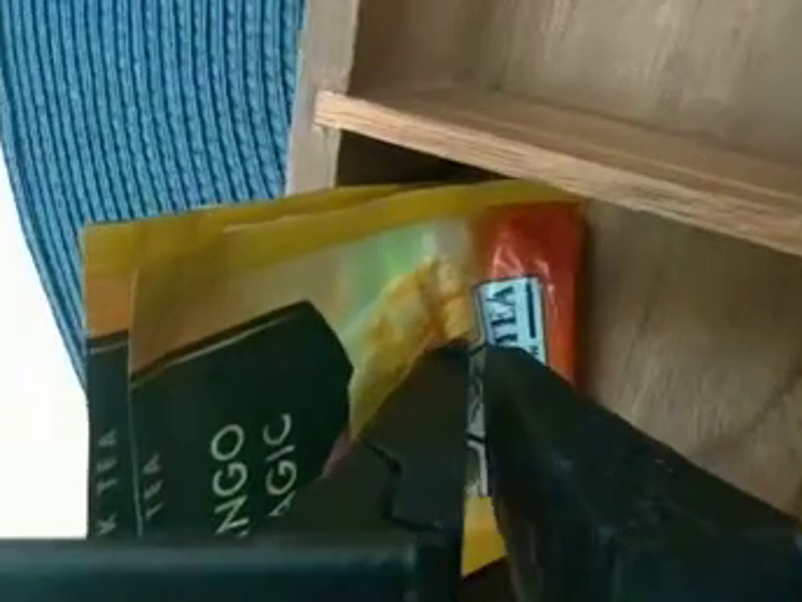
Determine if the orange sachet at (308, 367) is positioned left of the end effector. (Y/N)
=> Y.
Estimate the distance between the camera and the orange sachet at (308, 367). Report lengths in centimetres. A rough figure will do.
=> 9cm.
